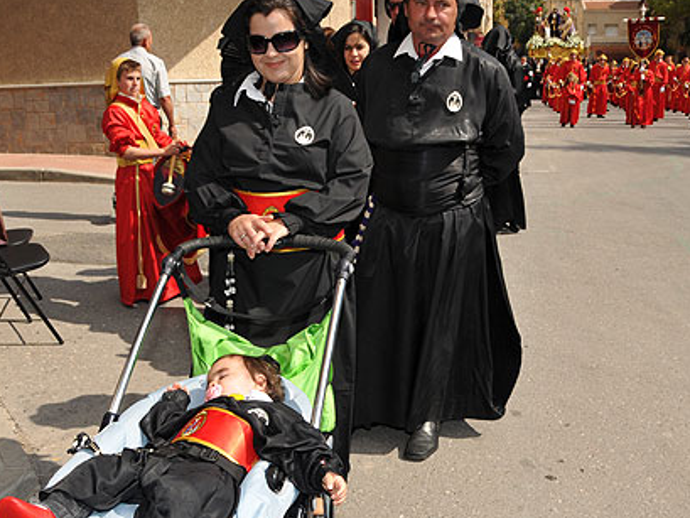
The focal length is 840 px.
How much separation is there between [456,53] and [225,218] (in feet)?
5.15

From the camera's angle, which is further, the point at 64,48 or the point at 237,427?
the point at 64,48

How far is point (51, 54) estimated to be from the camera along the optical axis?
1496cm

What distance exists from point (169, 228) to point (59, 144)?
369 inches

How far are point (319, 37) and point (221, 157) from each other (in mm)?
643

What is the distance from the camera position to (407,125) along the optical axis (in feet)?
13.8

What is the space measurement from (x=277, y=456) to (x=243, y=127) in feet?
4.78

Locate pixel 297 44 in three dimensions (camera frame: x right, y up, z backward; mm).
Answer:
(-188, 852, -3315)

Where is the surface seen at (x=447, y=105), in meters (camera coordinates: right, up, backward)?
(0.51, 0.77, -4.19)

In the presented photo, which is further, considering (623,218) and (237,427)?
(623,218)

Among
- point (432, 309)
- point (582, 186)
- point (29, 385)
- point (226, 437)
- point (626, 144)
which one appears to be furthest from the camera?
point (626, 144)

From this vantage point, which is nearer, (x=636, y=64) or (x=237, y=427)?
(x=237, y=427)

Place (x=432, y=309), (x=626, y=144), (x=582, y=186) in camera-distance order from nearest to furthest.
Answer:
(x=432, y=309)
(x=582, y=186)
(x=626, y=144)

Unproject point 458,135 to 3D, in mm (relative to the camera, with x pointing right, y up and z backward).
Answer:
(565, 617, -4189)

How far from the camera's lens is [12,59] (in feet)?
49.7

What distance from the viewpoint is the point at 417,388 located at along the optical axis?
4.42 metres

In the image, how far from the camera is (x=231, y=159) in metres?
3.42

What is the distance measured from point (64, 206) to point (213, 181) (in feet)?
28.1

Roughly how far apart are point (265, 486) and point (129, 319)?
4444mm

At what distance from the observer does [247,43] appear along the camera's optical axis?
338cm

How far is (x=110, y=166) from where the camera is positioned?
1422 centimetres

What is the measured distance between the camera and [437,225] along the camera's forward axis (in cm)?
436

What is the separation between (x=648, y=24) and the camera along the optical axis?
132ft
